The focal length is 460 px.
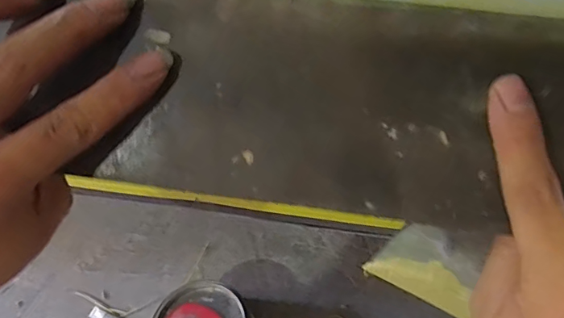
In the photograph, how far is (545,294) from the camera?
0.16 metres

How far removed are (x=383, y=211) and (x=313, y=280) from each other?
0.65 m

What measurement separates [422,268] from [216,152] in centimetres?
12.9

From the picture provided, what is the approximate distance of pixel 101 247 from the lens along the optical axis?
3.024 feet

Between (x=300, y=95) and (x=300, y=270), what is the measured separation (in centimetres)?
67.0

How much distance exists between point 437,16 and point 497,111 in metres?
0.05

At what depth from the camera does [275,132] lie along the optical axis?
198mm

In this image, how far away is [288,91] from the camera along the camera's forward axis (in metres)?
0.20

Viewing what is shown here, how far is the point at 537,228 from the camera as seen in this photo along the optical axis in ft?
0.54

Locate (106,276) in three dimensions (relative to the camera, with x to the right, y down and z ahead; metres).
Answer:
(-0.323, 0.218, 0.885)

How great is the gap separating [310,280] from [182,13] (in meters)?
0.68

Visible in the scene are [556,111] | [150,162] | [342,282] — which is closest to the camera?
[556,111]

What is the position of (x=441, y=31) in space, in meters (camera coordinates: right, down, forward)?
(0.065, -0.052, 0.186)

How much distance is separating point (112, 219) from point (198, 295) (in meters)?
0.29

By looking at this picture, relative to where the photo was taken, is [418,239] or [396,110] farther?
[418,239]

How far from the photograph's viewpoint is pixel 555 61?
0.585 ft

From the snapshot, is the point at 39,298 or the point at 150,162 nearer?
the point at 150,162

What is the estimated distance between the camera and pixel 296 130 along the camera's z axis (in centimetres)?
19.7

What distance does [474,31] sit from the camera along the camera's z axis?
184mm

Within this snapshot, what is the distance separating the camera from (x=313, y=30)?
7.64 inches

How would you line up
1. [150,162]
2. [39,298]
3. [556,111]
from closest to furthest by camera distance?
[556,111], [150,162], [39,298]

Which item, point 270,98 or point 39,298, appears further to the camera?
point 39,298

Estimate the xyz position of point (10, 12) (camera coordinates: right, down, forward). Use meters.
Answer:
(-0.111, -0.060, 0.202)
